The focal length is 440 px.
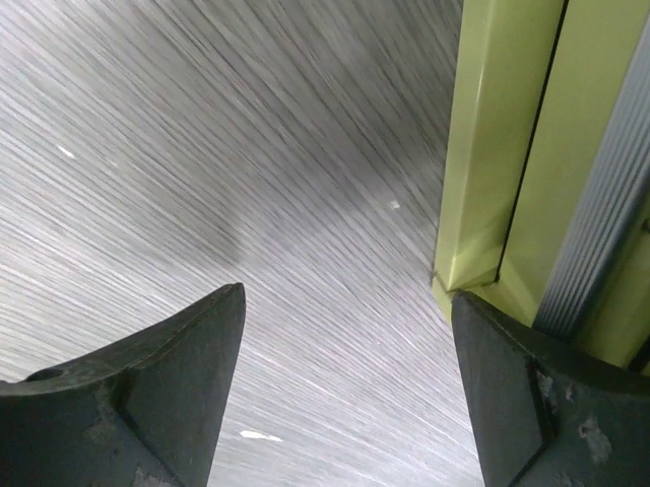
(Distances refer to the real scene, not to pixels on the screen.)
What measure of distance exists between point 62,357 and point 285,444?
0.139 m

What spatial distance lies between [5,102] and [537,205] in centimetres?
14.3

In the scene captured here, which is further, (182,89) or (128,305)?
(128,305)

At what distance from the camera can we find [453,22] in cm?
12.1

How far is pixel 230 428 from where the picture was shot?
24.0cm

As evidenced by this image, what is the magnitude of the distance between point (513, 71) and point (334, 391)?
0.182 m

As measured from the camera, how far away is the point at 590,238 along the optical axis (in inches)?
3.59

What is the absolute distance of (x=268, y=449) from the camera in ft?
0.871

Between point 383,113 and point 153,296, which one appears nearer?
point 383,113

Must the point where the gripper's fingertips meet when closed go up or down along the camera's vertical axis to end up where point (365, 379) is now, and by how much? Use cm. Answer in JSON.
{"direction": "down", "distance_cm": 5.6}

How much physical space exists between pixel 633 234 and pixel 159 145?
0.397ft

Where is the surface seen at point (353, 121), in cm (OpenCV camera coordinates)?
(0.9, -3.8, 13.6)

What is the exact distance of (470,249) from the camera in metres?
0.147

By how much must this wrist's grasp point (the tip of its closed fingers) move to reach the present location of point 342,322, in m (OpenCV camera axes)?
(0.001, 0.018, 0.049)

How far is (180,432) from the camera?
0.098m

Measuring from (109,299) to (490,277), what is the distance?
0.139 metres

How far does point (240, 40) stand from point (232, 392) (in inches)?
6.45

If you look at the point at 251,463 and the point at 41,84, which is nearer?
the point at 41,84

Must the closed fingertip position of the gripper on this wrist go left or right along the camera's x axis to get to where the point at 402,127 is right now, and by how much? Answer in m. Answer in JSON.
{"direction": "right", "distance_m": 0.018}

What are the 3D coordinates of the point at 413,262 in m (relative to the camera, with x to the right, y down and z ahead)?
(0.038, 0.008, 0.182)

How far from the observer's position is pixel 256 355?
20.3cm

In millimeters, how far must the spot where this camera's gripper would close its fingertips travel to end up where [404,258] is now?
41

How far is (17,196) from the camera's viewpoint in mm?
133

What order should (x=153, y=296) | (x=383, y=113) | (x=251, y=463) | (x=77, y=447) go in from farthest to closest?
(x=251, y=463), (x=153, y=296), (x=383, y=113), (x=77, y=447)

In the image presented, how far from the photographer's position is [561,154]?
106 mm

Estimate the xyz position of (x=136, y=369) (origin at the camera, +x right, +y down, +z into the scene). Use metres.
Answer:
(-0.033, 0.022, 0.080)

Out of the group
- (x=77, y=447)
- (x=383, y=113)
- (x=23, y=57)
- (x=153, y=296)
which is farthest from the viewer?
(x=153, y=296)
